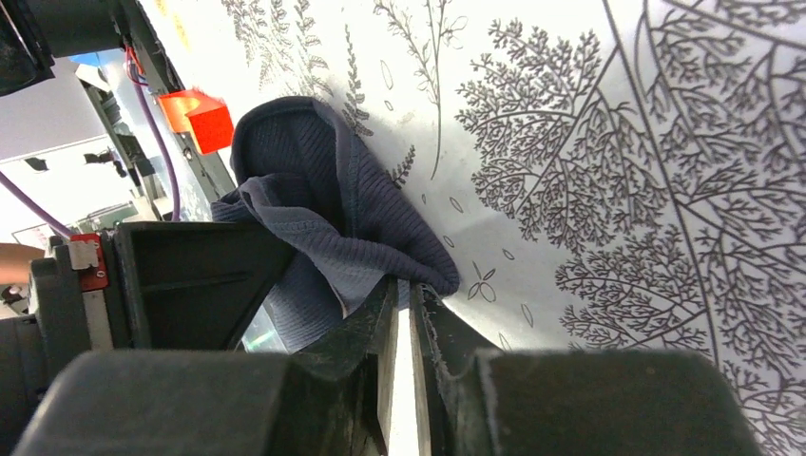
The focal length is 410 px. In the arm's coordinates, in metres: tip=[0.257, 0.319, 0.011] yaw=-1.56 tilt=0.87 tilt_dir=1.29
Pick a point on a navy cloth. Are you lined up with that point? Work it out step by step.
Navy cloth: at (317, 190)
Where the gripper would land if it went straight down: (404, 283)
Offset right in the picture ~ -0.051 m
Offset up in the picture ~ 0.017 m
Picture right, in the arm's axes = (cos(yaw), sin(yaw)) = (cos(-1.56), sin(-1.56)) = (0.011, -1.000)
Picture up, in the arm's axes = (-sin(yaw), cos(yaw)) = (1.000, 0.011)
Move = offset right * picture right + offset up * picture up = -0.051 * (0.011, -1.000) + 0.017 * (1.000, 0.011) = (0.016, 0.051) m
Target = tip + move = (0.257, 0.319) + (0.016, 0.051) = (0.273, 0.370) m
Distance to move = sqrt(0.016**2 + 0.051**2) = 0.053 m
Lined up (within 0.02 m)? 0.053 >= 0.02, so no
